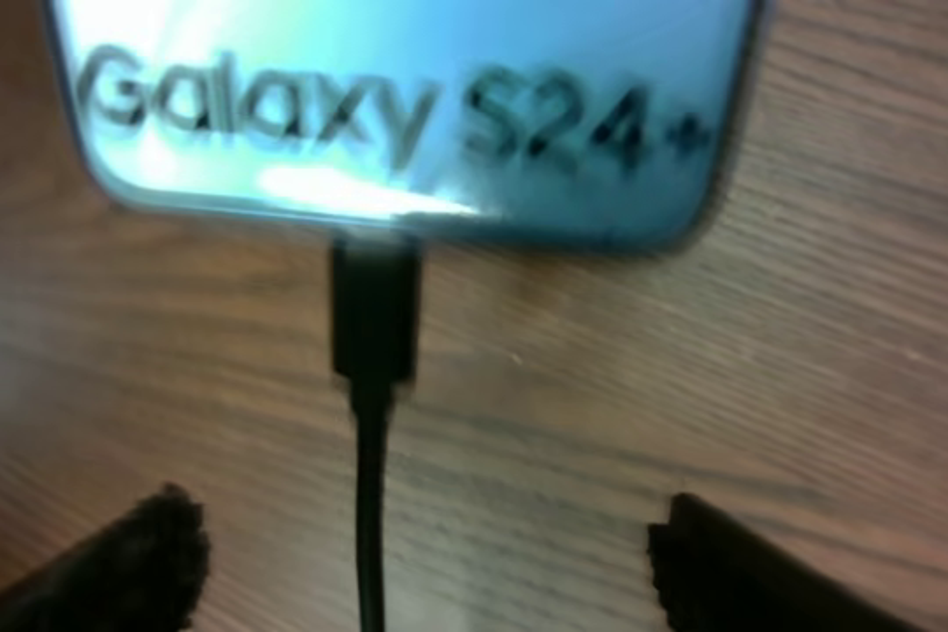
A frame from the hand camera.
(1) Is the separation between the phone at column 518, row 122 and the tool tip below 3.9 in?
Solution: yes
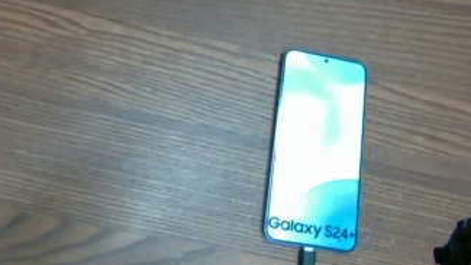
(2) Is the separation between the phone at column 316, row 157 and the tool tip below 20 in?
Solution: yes
